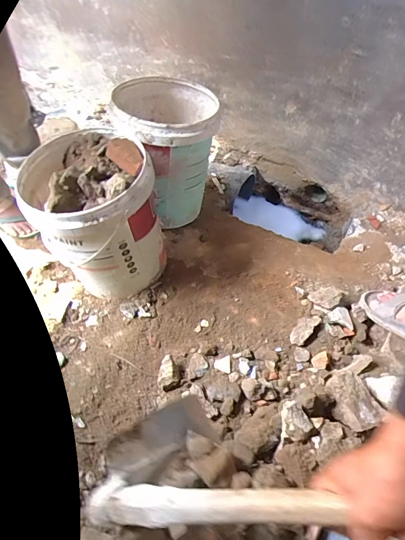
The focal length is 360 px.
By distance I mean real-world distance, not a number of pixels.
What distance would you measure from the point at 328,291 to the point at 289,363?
220mm

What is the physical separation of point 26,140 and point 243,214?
31.78 inches

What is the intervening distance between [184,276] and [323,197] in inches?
24.78

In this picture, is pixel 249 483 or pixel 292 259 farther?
pixel 292 259

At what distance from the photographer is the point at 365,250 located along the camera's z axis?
112.0cm

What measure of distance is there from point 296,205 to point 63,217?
937 millimetres

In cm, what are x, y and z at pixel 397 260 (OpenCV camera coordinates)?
(59.1, -3.0, 110.1)

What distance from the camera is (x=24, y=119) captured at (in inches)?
43.59

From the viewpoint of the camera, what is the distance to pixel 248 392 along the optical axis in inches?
32.75

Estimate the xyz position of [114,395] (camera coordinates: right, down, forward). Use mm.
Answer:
(-219, 314, 912)

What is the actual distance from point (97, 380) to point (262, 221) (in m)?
0.860

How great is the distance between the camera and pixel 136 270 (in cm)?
96.2

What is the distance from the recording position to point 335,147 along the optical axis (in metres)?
1.154

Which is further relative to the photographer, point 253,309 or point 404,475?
point 253,309

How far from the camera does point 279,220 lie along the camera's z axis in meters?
1.428

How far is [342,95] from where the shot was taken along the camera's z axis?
1042 millimetres

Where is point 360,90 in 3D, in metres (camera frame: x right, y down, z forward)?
(0.438, -0.498, 1.009)

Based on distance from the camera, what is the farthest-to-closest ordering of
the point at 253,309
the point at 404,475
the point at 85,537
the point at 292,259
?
1. the point at 292,259
2. the point at 253,309
3. the point at 85,537
4. the point at 404,475

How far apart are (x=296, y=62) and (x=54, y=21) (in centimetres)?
92.4

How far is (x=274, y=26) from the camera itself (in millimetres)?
1002

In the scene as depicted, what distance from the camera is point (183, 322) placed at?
0.997 meters

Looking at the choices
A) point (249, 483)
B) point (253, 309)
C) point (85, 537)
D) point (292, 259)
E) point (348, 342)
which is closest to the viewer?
point (249, 483)
